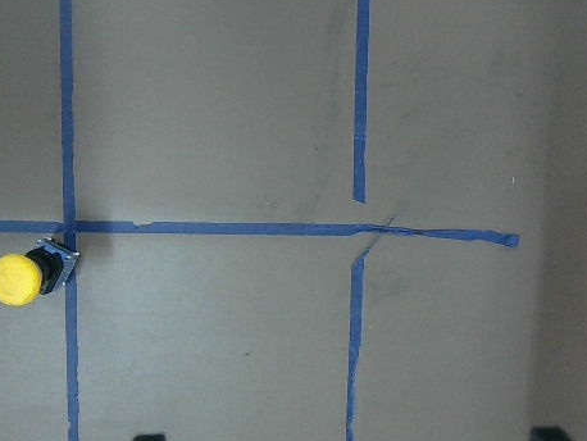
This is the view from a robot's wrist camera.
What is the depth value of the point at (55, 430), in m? 0.517
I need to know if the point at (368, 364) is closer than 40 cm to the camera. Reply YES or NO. NO
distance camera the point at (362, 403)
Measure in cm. 51.0
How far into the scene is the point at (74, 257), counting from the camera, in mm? 496
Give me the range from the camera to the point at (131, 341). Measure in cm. 51.0
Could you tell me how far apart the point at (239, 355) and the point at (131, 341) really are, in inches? 3.7
